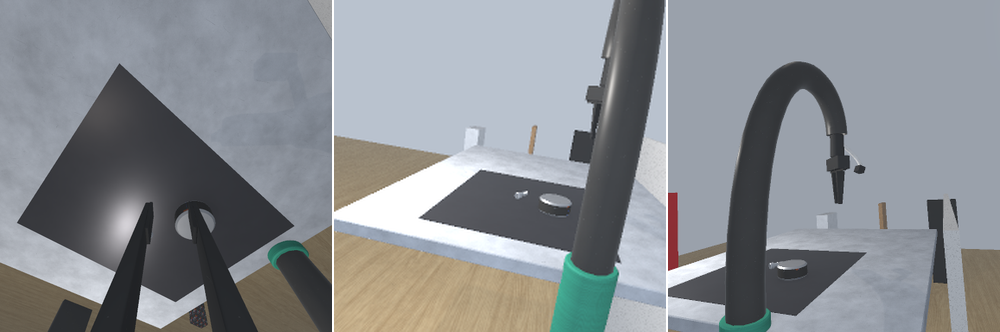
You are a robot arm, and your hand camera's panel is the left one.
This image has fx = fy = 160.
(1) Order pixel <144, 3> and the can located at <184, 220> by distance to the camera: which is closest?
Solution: pixel <144, 3>
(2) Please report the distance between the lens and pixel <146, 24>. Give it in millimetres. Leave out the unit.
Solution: 227
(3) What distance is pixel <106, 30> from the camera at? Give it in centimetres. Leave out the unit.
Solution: 23.0
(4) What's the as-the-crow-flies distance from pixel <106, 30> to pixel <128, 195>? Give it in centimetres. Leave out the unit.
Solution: 28.1
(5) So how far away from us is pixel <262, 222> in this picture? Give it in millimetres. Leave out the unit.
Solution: 375
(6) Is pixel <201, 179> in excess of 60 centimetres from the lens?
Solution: No.
